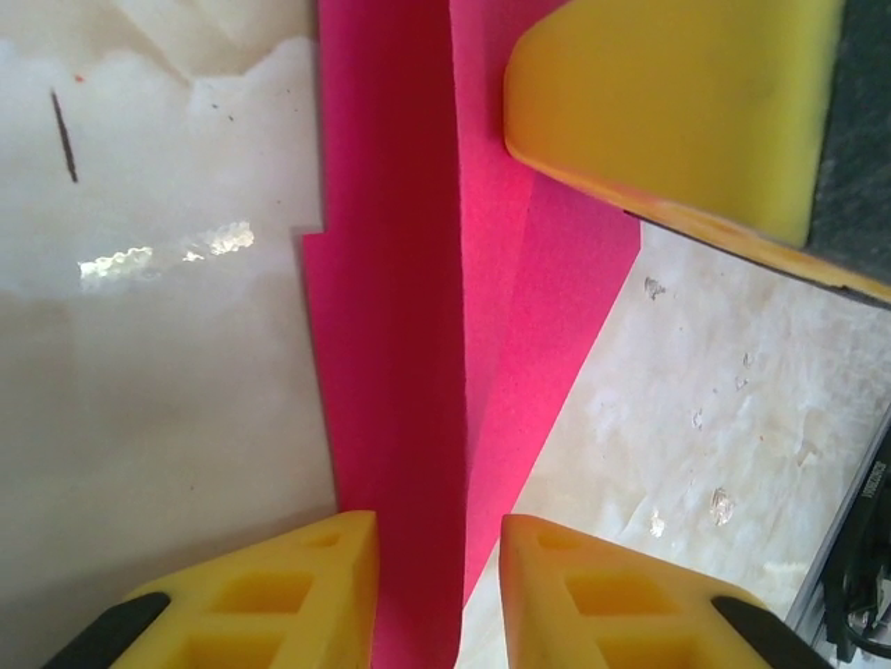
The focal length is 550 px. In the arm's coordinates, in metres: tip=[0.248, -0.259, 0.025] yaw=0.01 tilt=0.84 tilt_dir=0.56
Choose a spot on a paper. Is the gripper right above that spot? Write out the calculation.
Paper: at (455, 272)
Where the gripper would land: (441, 539)
Gap right in the image ≈ -0.001 m
Gap up in the image ≈ 0.045 m
Image right, in the arm's axes = (cos(yaw), sin(yaw)) = (cos(0.01), sin(0.01)) = (1.000, 0.010)
Image up, in the arm's axes = (-sin(yaw), cos(yaw)) = (-0.010, 1.000)
Move = gap right · image right + gap up · image up = -0.001 · (1.000, 0.010) + 0.045 · (-0.010, 1.000) = (-0.001, 0.045) m
Goal = tip + move = (0.248, -0.259) + (-0.001, 0.045) = (0.247, -0.214) m
Distance to move = √((-0.001)² + 0.045²) = 0.045 m
Lined up (within 0.02 m)? 0.045 ≥ 0.02, so no
